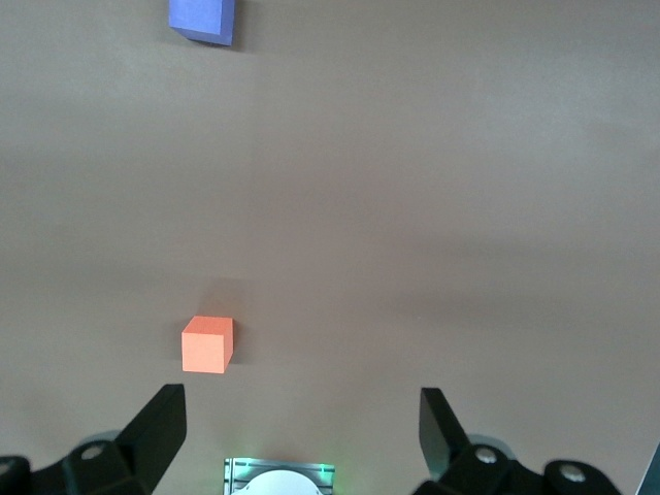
1. Locate the orange block with one point. (Use null if it's out of view.)
column 207, row 343
2. distance camera the spot at column 248, row 219
Report lengths in cm.
58.2
3. Give the pixel coordinates of the purple block. (Use null if it's out of view.)
column 203, row 19
